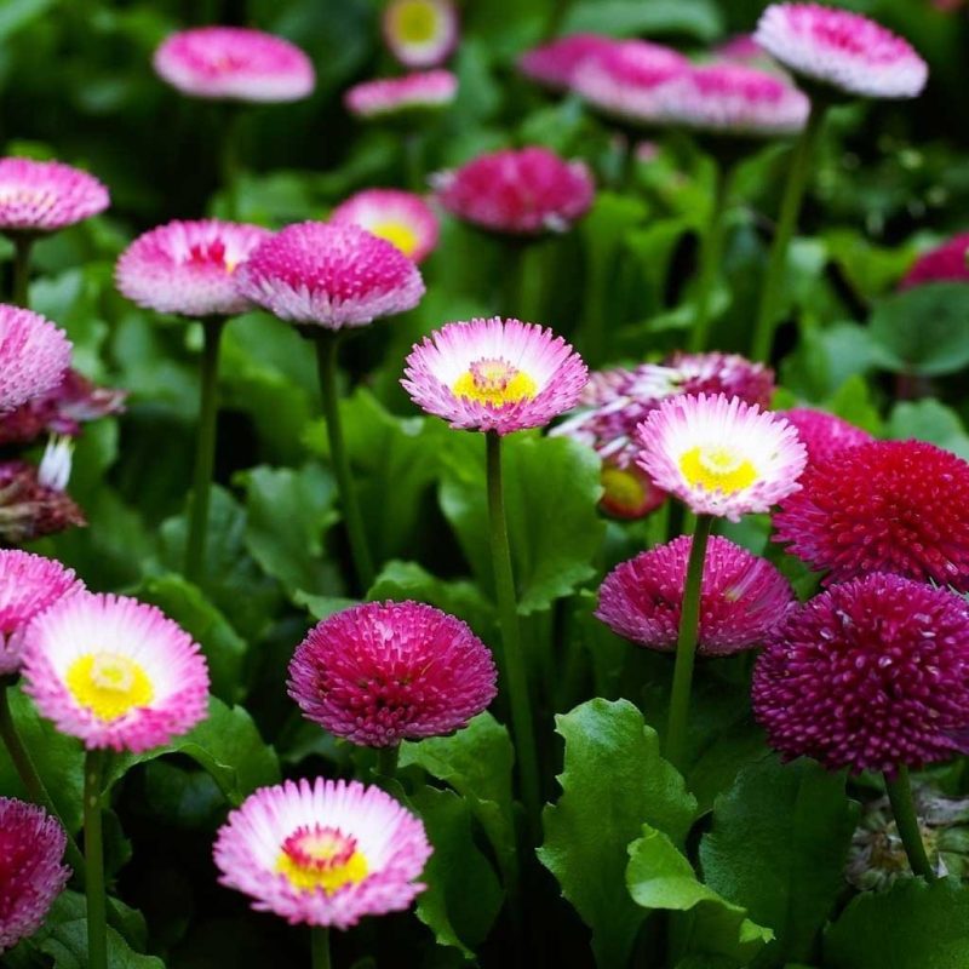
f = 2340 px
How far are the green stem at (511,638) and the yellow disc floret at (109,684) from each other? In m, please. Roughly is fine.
Approximately 0.12 m.
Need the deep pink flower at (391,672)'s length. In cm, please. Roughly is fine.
Approximately 4 cm.
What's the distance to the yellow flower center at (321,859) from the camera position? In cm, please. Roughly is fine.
Approximately 38 cm.
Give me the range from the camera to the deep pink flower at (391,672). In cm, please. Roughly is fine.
Approximately 43 cm.
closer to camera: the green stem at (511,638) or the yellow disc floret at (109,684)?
The yellow disc floret.
